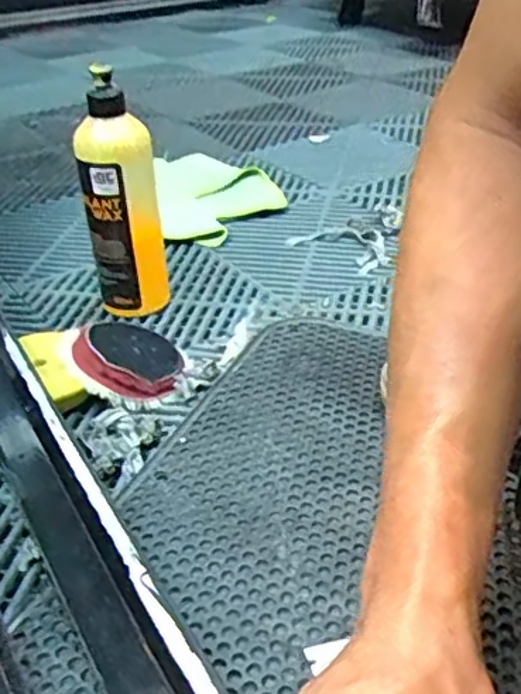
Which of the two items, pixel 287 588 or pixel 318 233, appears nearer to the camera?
pixel 287 588

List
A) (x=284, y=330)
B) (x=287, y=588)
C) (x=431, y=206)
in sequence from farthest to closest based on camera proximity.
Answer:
(x=284, y=330), (x=287, y=588), (x=431, y=206)

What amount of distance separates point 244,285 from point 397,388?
0.43 metres

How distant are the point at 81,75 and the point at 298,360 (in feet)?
3.55

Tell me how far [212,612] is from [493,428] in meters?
0.20

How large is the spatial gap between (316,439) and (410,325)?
0.22m

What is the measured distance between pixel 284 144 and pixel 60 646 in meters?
0.83

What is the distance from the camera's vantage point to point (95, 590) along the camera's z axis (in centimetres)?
43.9

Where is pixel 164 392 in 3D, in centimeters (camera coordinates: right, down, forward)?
(-7.4, 3.6, 61.2)

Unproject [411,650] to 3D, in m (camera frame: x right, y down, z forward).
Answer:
(0.056, 0.114, 0.287)

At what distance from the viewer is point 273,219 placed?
0.89 m

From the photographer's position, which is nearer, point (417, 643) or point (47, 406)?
point (417, 643)

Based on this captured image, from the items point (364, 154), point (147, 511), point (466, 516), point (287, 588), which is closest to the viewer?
point (466, 516)

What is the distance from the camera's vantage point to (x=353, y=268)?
79.2cm

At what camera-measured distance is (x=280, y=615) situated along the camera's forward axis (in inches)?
16.97

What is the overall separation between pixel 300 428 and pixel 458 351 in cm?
24.7

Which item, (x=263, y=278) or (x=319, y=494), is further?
(x=263, y=278)

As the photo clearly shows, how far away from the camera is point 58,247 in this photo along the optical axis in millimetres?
858

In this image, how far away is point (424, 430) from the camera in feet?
1.09

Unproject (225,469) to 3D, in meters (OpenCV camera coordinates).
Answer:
(-0.024, 0.084, 0.537)

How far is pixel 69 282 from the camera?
0.78 meters

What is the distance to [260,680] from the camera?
0.40 metres

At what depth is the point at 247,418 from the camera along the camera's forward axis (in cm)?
58.2
